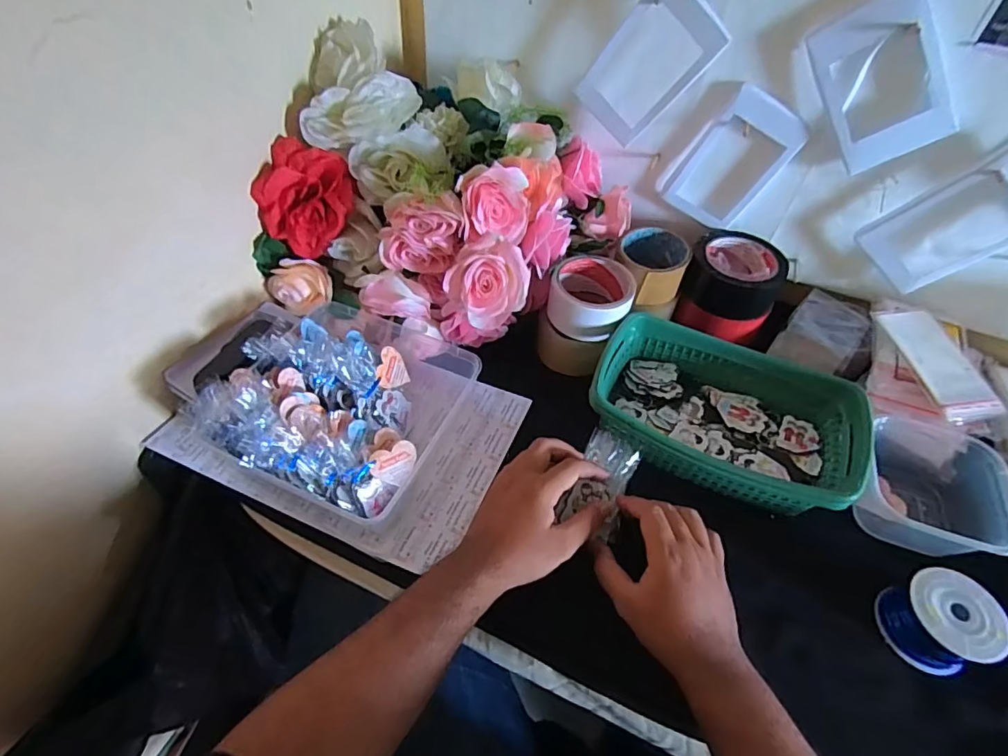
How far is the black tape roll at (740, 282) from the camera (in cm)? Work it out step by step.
Edge pixels: (693, 250), (785, 282)
Actual size ≈ 11.5 cm
Size in pixels = sqrt((785 - 693)^2 + (282 - 250)^2) = 97 px
Focal length ≈ 510 px
Distance from the camera = focal length * actual size / size in pixels = 510 * 11.5 / 97 = 60.5 cm
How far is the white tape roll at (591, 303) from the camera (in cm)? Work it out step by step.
Edge pixels: (547, 296), (635, 296)
Actual size ≈ 9.7 cm
Size in pixels = 635 - 547 = 88 px
Distance from the camera = focal length * actual size / size in pixels = 510 * 9.7 / 88 = 56.2 cm
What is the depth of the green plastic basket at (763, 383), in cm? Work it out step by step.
Edge pixels: (593, 374), (872, 466)
Actual size ≈ 29.2 cm
Size in pixels = sqrt((872 - 593)^2 + (466 - 374)^2) = 294 px
Distance from the camera = focal length * actual size / size in pixels = 510 * 29.2 / 294 = 50.7 cm
